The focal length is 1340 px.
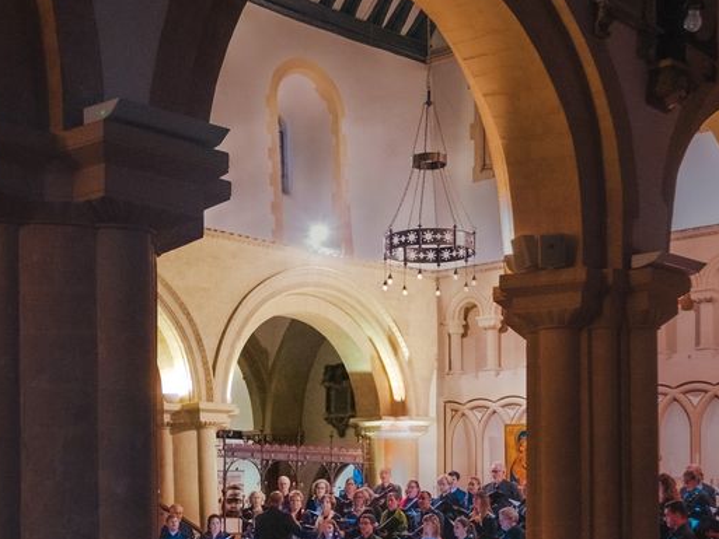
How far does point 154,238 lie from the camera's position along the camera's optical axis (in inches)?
244

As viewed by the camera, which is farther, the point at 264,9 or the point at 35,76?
the point at 264,9

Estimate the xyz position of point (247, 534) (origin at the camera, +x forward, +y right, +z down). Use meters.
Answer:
(19.20, -1.62, 3.84)

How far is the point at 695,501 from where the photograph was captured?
13335 millimetres

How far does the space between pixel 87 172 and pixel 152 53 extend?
82cm

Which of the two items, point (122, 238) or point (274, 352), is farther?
point (274, 352)

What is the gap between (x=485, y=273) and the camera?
2391 centimetres

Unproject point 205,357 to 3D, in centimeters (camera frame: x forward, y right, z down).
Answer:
(1952, -226, 129)

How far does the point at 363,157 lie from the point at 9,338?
17473 millimetres

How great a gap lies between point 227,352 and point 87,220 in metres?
14.1

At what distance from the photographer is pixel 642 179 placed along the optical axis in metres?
10.3

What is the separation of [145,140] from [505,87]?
4383mm

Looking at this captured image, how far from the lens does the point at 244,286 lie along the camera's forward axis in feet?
66.9

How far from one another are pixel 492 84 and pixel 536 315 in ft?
5.49

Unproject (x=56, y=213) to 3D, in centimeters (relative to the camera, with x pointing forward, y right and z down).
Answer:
(589, -134, -25)

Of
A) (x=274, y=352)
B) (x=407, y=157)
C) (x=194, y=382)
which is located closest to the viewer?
(x=194, y=382)

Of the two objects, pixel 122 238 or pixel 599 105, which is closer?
pixel 122 238

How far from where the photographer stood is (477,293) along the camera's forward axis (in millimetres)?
24172

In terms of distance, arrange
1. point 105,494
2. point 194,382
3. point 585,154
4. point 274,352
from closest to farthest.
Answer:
point 105,494
point 585,154
point 194,382
point 274,352

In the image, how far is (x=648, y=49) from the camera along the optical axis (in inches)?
415

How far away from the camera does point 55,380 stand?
575 centimetres

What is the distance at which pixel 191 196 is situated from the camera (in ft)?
20.4

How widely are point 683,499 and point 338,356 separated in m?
14.9
